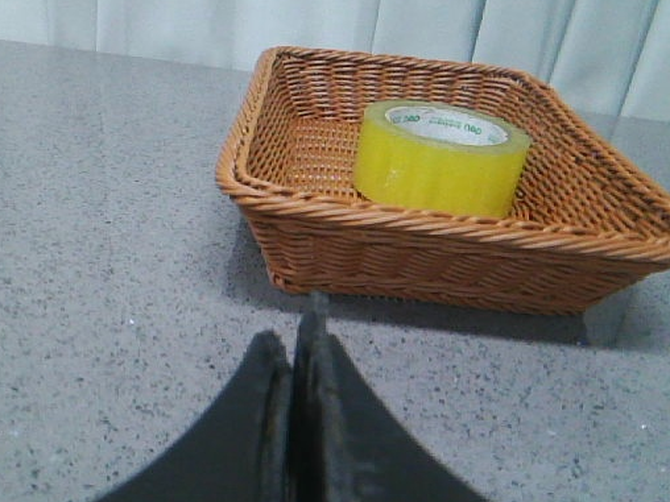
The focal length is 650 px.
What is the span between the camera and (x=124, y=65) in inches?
28.05

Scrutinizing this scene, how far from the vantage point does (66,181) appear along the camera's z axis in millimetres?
430

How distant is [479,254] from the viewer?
30.9 cm

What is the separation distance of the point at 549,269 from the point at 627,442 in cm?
8.2

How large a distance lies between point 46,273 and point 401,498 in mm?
306

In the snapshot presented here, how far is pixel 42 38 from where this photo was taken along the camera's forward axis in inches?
29.32

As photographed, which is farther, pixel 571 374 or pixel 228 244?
pixel 228 244

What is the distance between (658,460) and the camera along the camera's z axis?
276mm

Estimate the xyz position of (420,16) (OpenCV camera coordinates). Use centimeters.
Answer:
(9.5, -26.2, 72.4)

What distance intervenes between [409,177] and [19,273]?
0.228 meters

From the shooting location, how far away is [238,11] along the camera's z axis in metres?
0.726

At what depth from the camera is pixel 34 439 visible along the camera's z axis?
236mm

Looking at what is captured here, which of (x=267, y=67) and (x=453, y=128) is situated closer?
(x=453, y=128)

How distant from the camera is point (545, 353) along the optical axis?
329 millimetres

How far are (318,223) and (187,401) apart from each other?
95mm

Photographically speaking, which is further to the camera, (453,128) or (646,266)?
(453,128)

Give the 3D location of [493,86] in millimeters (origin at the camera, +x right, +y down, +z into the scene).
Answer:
(142, -148, 588)

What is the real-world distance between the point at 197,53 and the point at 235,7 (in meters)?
0.070

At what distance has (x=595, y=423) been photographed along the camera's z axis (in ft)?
0.950

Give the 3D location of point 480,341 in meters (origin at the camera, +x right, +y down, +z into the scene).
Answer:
(0.073, 0.045, 0.330)

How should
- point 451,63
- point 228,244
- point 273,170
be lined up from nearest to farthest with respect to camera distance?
1. point 228,244
2. point 273,170
3. point 451,63

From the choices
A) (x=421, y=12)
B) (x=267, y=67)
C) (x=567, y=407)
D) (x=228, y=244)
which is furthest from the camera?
(x=421, y=12)

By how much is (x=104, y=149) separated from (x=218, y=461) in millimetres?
454
